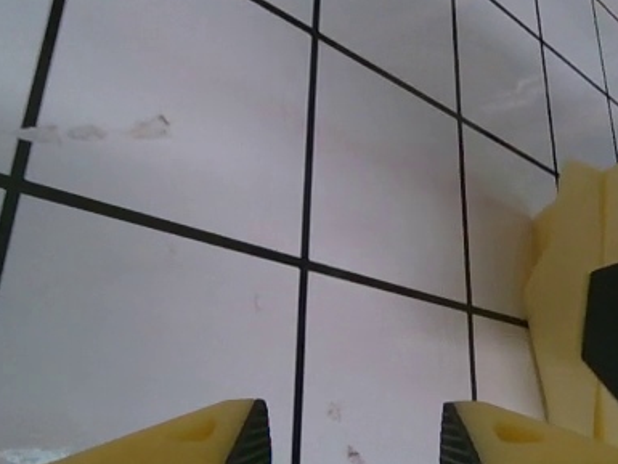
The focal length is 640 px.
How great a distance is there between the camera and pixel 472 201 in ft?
1.030

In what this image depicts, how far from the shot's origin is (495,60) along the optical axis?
1.197 feet

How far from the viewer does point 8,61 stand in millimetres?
176

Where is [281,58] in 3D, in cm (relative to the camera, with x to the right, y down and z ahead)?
(-1.0, -6.8, 24.6)

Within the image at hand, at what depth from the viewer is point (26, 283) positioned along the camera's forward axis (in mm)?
166

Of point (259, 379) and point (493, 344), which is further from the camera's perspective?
point (493, 344)

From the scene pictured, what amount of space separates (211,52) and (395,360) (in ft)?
0.446

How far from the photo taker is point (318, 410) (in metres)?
0.220

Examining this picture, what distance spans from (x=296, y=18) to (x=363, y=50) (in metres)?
0.039

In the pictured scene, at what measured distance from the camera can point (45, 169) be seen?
0.176 metres

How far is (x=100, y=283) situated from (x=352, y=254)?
0.101m

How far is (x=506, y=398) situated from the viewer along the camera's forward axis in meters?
0.294

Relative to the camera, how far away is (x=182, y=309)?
19.4cm

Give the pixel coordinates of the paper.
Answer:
(578, 267)

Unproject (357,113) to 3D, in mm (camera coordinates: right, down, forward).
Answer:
(21, -51, 269)

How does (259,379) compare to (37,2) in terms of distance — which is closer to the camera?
(37,2)

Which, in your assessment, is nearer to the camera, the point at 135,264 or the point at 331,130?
the point at 135,264

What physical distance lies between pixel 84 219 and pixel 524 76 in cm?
30.0
